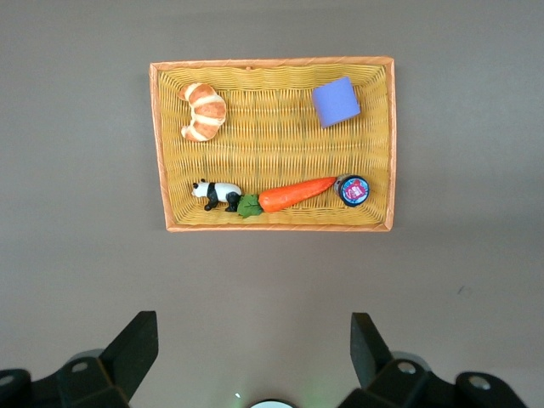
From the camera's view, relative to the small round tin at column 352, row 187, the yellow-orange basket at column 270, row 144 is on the left.
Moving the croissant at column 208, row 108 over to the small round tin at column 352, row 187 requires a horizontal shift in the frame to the right.
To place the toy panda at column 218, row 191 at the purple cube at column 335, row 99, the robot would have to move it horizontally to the right in the image.
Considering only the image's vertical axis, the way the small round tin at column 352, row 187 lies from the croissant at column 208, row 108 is down.
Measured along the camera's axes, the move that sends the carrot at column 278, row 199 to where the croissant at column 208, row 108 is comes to 12 centimeters to the left, 15 centimeters up and 4 centimeters back.
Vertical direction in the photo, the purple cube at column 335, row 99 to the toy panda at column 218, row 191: down.
